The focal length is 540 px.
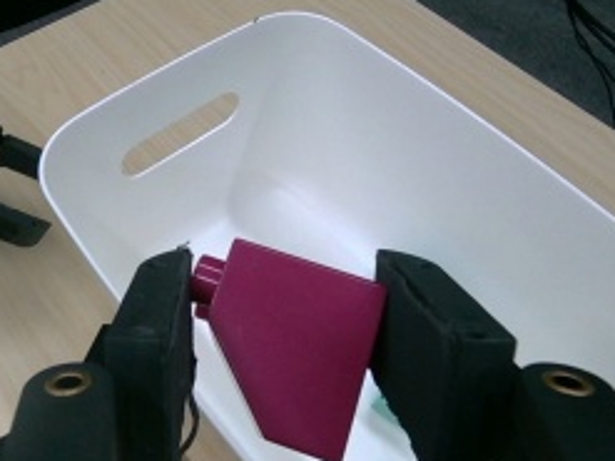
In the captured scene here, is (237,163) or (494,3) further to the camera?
(494,3)

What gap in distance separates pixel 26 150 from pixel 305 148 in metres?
0.185

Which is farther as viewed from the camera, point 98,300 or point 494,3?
point 494,3

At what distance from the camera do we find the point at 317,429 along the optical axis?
3.50 inches

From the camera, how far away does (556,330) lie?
0.987 ft

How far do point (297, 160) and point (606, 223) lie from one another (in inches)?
7.71

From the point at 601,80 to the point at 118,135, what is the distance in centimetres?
156.4

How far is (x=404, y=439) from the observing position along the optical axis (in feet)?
1.068

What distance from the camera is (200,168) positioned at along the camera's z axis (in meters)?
0.342

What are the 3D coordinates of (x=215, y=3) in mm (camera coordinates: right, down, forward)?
(-92, -223, 536)

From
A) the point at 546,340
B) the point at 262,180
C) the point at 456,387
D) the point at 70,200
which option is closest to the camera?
the point at 456,387

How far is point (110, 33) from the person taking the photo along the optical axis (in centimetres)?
49.8

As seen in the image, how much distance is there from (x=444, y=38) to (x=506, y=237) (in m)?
0.306

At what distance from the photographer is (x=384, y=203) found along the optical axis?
0.353 m

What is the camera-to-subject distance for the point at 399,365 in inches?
3.49

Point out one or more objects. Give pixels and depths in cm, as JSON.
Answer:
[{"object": "brick", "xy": [295, 342], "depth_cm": 9.0}]

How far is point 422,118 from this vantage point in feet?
0.963

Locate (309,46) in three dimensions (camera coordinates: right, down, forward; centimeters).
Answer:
(0.0, -10.4, 31.2)
